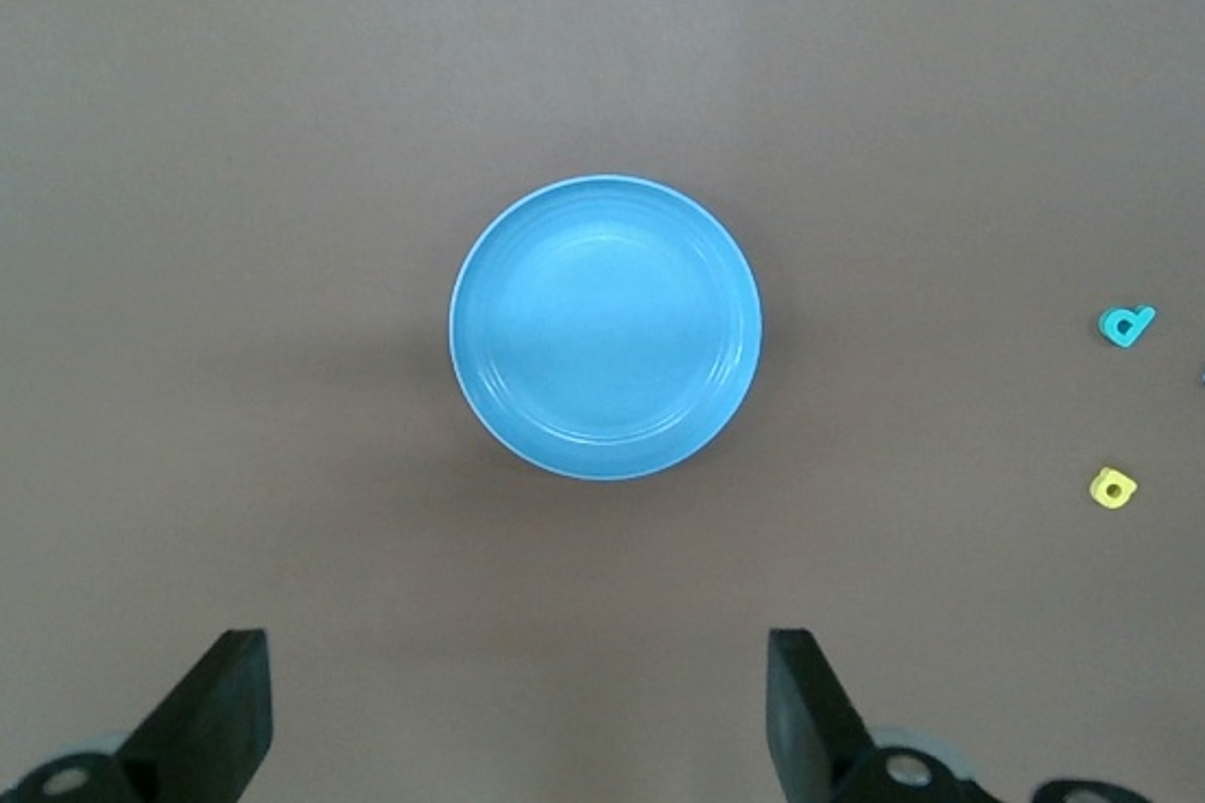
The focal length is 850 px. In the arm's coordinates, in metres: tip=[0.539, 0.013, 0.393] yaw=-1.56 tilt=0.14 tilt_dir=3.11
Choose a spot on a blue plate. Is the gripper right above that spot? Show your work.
Blue plate: pixel (603, 302)
Going straight down, the gripper lands at: (561, 287)
Offset right in the picture: about 0.027 m
Offset up in the picture: about -0.010 m
Picture right, in the arm's axes = (cos(yaw), sin(yaw)) = (cos(-1.56), sin(-1.56)) = (0.011, -1.000)
Picture up, in the arm's axes = (-sin(yaw), cos(yaw)) = (1.000, 0.011)
Move = offset right * picture right + offset up * picture up = 0.027 * (0.011, -1.000) + (-0.010) * (1.000, 0.011) = (-0.010, -0.027) m
New position = tip + move = (0.539, 0.013) + (-0.010, -0.027) = (0.529, -0.014) m
Length of the move = sqrt((-0.010)^2 + (-0.027)^2) = 0.029 m
Lined up (within 0.02 m)? 0.029 >= 0.02, so no
